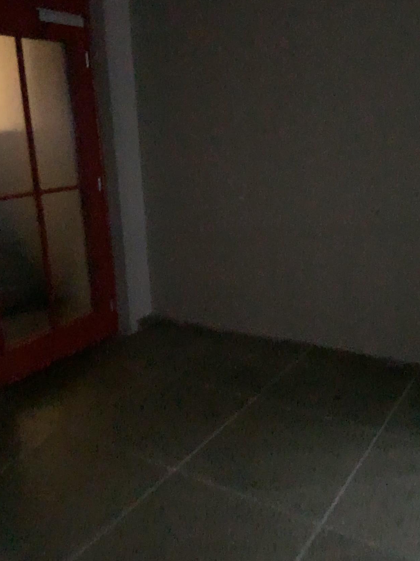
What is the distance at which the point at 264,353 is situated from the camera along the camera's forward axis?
352cm

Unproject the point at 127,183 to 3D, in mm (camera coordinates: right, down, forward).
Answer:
(-599, -702, 3934)

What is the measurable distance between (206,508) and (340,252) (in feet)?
5.73

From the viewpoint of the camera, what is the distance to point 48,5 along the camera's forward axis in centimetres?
320

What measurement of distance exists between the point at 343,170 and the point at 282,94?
0.58m

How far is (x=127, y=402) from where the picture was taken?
3.00 m

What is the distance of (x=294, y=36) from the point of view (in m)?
3.07

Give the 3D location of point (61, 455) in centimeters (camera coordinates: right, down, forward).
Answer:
(-69, 81, 251)

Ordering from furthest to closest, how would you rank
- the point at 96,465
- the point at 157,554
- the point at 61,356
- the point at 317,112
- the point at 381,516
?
the point at 61,356
the point at 317,112
the point at 96,465
the point at 381,516
the point at 157,554

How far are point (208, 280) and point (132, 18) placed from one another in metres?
1.84

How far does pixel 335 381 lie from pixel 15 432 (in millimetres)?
1743

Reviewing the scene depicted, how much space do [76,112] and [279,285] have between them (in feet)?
5.93

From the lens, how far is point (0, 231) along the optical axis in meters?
3.08

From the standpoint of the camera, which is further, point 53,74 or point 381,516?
point 53,74

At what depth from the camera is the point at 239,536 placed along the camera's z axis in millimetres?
1958

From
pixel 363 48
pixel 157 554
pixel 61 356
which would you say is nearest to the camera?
pixel 157 554

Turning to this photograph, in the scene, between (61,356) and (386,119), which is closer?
(386,119)

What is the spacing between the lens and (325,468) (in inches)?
91.6

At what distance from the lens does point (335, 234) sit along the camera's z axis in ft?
10.6

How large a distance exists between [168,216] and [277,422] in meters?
1.79

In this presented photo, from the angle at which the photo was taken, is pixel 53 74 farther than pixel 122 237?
No

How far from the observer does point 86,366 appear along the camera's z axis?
349cm

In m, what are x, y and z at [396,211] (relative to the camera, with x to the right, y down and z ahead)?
(1.04, -0.38, 3.01)
